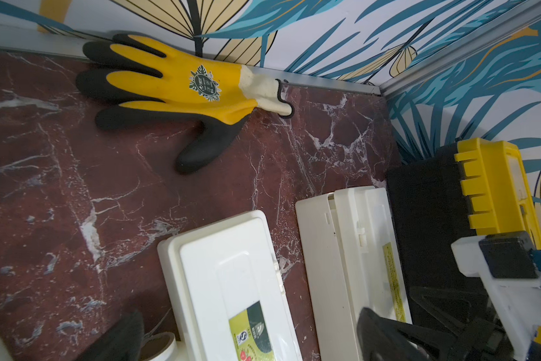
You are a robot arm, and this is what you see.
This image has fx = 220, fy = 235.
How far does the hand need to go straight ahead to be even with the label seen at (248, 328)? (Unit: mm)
44 mm

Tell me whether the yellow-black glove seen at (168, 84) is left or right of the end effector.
left

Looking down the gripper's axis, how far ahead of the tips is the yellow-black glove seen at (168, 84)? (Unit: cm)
19.7 cm

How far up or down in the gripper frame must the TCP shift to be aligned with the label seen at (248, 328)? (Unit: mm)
74 mm down

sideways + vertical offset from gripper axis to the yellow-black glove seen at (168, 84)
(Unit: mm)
86 mm to the left, then 81 mm up

